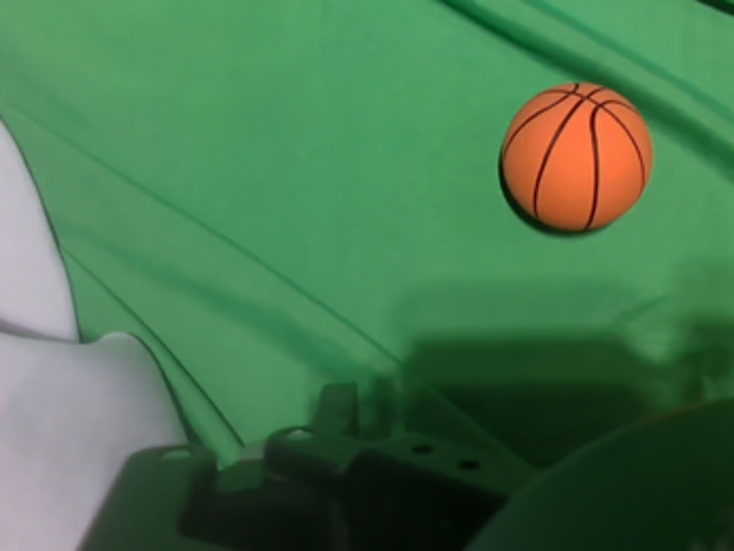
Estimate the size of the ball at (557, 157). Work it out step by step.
Real size: about 5.9 cm
Opposite edges: (501, 157), (652, 157)
Size in pixels = 652 - 501 = 151 px
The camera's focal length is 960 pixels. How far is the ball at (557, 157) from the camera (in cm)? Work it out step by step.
Depth = focal length * real size / size in pixels = 960 * 5.9 / 151 = 37.5 cm
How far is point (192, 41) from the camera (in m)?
0.425
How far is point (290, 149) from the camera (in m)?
0.424
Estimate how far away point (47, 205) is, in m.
0.426
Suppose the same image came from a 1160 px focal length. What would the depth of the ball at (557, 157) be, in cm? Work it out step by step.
Depth = focal length * real size / size in pixels = 1160 * 5.9 / 151 = 45.3 cm
